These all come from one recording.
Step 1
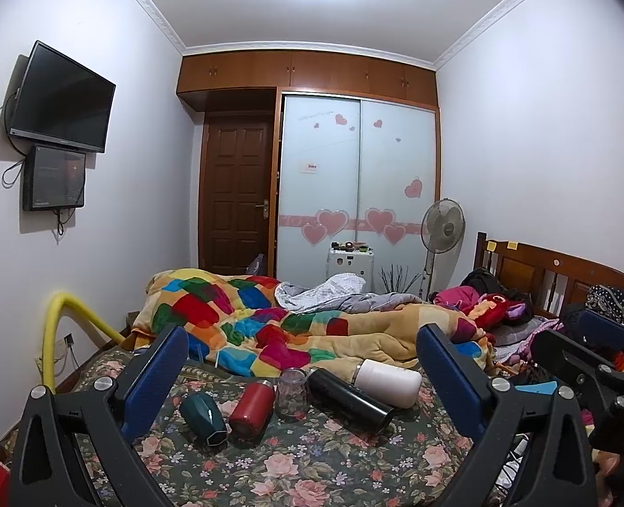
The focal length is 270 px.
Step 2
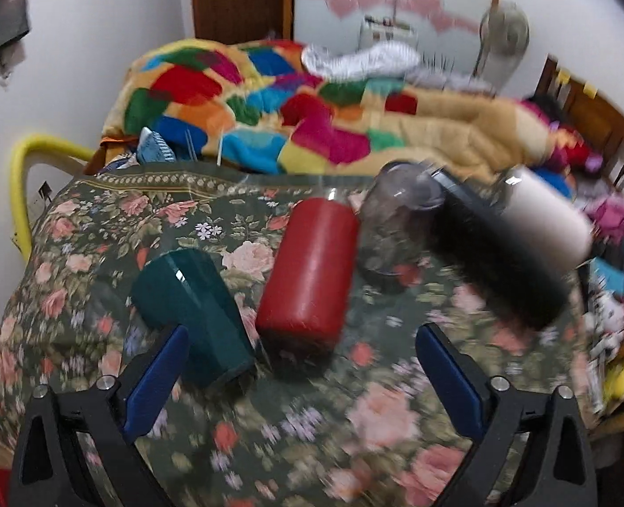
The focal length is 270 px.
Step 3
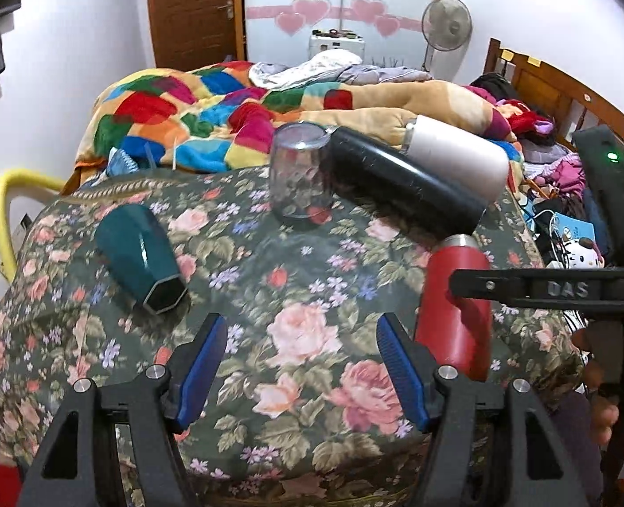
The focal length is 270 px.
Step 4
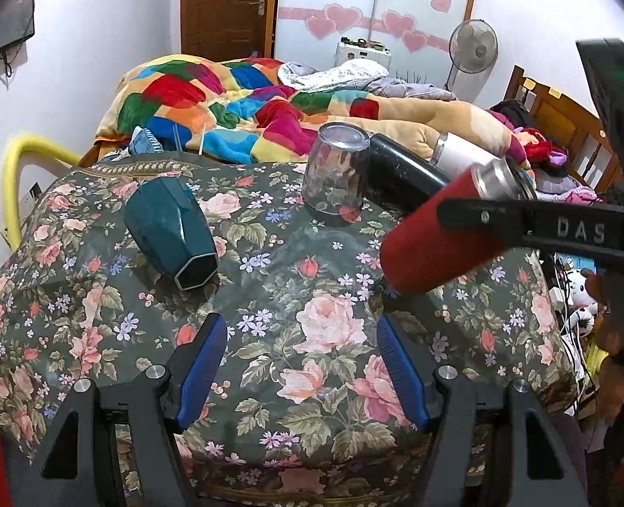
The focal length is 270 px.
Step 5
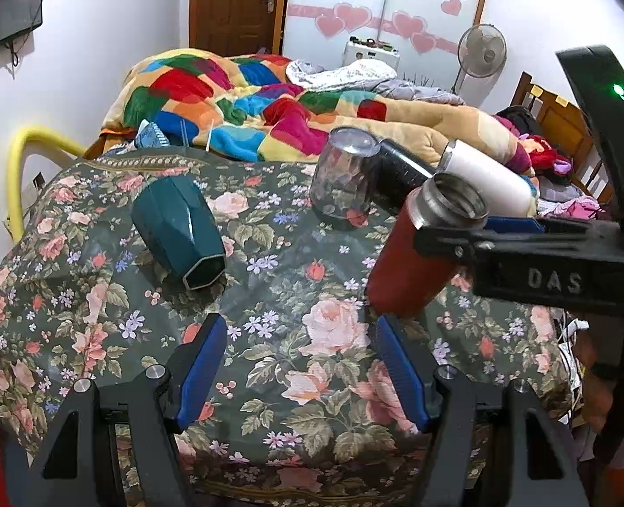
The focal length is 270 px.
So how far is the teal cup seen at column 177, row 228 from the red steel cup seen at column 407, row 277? 18cm
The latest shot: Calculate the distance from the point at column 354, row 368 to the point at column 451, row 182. 16cm
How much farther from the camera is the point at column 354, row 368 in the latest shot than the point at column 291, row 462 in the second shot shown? 5cm
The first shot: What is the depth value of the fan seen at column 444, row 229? 192cm
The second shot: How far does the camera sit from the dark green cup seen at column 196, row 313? 15cm
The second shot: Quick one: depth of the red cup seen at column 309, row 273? 18cm
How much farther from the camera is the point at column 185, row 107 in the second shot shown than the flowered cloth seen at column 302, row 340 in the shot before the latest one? 25cm
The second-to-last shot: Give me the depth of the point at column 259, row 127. 64cm
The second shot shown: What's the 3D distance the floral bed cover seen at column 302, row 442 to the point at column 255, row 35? 281cm
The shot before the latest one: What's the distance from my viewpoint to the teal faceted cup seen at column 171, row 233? 19cm
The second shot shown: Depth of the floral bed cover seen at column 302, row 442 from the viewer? 17cm
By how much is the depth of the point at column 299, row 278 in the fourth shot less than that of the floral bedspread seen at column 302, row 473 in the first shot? 9cm
